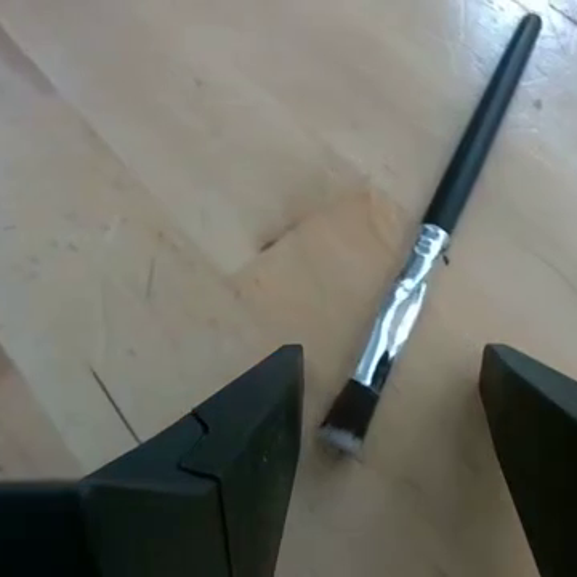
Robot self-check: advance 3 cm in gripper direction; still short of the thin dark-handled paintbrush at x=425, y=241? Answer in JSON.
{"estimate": false}
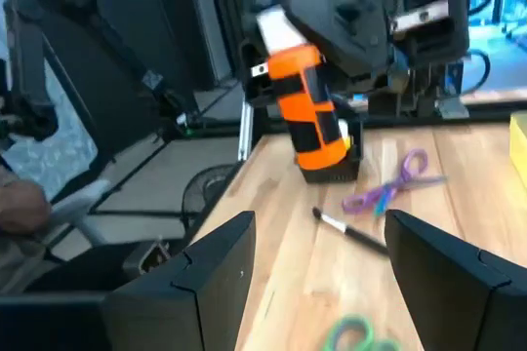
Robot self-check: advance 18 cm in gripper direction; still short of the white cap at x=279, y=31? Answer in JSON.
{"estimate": false}
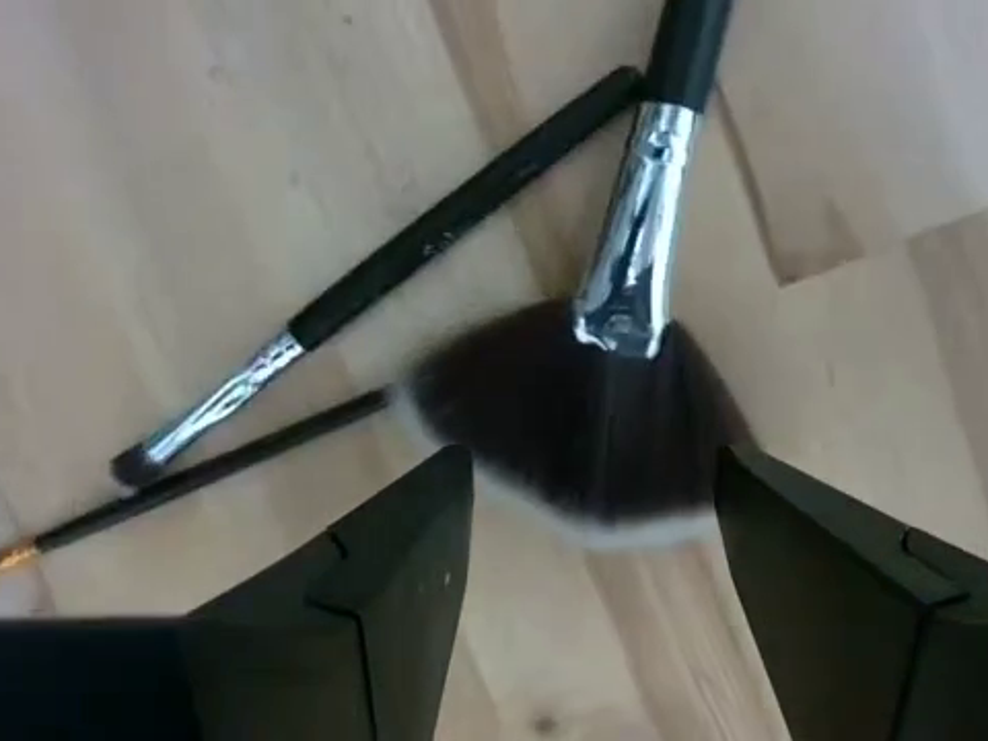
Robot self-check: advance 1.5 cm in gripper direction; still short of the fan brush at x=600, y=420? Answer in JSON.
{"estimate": true}
